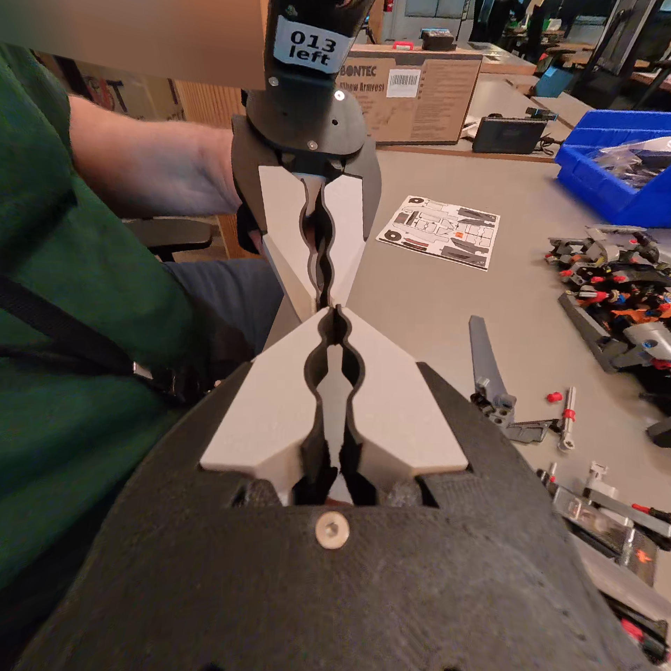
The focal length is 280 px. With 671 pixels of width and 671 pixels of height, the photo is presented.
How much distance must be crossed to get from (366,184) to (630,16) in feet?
5.741

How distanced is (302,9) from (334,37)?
0.069 feet

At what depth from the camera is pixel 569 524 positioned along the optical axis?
0.157 m

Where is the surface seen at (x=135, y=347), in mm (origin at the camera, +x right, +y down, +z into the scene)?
(-136, 8, 191)

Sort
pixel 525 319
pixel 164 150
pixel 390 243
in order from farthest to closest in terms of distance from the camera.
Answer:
1. pixel 390 243
2. pixel 525 319
3. pixel 164 150

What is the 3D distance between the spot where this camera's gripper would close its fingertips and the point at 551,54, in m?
4.890

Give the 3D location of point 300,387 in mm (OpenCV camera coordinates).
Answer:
(-11, 16, 84)

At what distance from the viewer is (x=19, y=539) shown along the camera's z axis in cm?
12.4

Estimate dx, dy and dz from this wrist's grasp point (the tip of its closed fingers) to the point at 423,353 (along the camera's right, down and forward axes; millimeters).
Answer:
(83, 32, 116)

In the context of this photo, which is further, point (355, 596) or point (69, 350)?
point (69, 350)

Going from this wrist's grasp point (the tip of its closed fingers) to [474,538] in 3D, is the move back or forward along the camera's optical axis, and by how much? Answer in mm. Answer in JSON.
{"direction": "back", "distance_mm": 104}

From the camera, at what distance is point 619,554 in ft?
0.475

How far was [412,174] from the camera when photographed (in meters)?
0.540

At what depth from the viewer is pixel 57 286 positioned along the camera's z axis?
0.161m

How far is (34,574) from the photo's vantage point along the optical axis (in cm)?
13.5

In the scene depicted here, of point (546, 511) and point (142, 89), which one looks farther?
point (142, 89)

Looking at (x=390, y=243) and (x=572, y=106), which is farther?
(x=572, y=106)

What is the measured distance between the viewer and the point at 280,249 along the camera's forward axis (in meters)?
0.154

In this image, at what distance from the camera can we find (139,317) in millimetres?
201

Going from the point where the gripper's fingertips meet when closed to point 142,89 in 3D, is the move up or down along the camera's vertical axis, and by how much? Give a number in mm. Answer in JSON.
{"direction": "up", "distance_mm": 1726}

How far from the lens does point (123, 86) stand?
1949 millimetres

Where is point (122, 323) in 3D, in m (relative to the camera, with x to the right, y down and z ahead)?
(-0.142, -0.008, 0.188)

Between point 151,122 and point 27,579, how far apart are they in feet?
1.132

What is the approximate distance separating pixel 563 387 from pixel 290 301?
250 millimetres

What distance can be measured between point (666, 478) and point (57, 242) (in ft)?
1.423

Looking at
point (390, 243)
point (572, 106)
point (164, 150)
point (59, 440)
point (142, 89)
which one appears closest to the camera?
point (59, 440)

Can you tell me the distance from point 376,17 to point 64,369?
526.8cm
